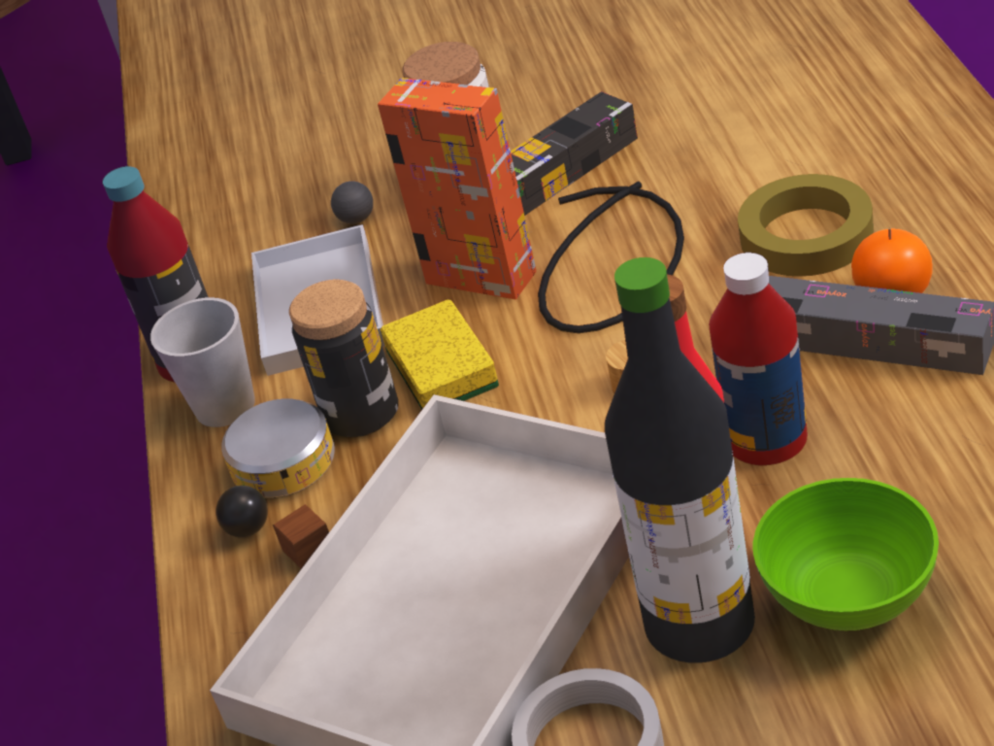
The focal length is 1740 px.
**Question:** What's the z-distance of the cup from the camera?
**Answer:** The camera is 1.39 metres from the cup.

**Question:** Looking at the picture, what's the actual width of the roll of tape near (803,197)?
**Answer:** About 0.11 metres.

**Question:** Distance of the ball near (242,511) from the lens?
**Answer:** About 1.31 metres.

**Question:** Depth to the roll of tape near (803,197), please.
**Answer:** 1.51 metres or so.

**Question:** How wide do my fingers need to spread to hold the bottle near (676,483)?
**Answer:** Approximately 0.07 metres.

**Question:** length the cup please
**Answer:** It measures roughly 0.10 metres.

